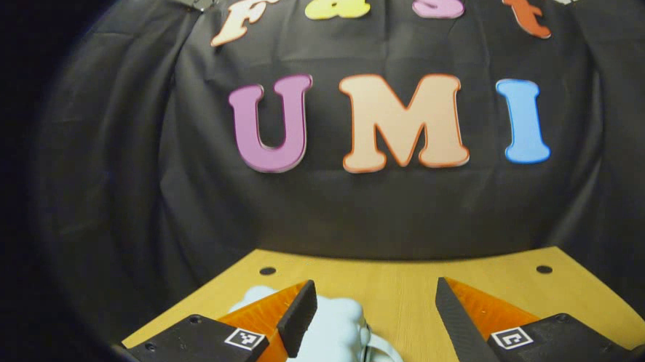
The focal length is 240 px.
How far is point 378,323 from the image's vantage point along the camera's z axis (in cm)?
39.3

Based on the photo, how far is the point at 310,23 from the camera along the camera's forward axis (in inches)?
23.20

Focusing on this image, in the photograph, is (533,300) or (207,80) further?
(207,80)

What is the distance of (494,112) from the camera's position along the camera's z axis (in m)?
0.474

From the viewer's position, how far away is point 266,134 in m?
0.665

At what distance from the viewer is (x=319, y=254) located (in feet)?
2.413

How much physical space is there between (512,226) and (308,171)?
637 millimetres

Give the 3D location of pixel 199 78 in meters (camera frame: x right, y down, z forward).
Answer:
(-0.495, -0.424, 0.717)

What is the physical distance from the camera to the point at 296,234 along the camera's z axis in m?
0.733

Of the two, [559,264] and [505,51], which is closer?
[559,264]

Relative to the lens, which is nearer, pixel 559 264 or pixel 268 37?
pixel 559 264

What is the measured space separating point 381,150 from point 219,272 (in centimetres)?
85.2

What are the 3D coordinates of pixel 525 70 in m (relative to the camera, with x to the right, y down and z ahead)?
(0.583, -0.402, 0.426)

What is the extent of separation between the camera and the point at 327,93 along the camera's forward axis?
23.04 inches

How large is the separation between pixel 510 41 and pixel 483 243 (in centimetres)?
75.2

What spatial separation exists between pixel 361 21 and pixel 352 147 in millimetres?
454

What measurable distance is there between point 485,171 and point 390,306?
464mm

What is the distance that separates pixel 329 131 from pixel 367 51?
283mm

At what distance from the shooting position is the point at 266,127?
659 mm

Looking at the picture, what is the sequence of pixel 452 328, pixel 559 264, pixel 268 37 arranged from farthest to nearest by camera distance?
1. pixel 268 37
2. pixel 559 264
3. pixel 452 328

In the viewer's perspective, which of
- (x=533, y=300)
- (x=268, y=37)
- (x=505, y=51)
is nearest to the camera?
(x=533, y=300)

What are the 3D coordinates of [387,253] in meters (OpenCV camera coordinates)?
(0.190, 0.252, 0.656)

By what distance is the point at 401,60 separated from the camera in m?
0.528
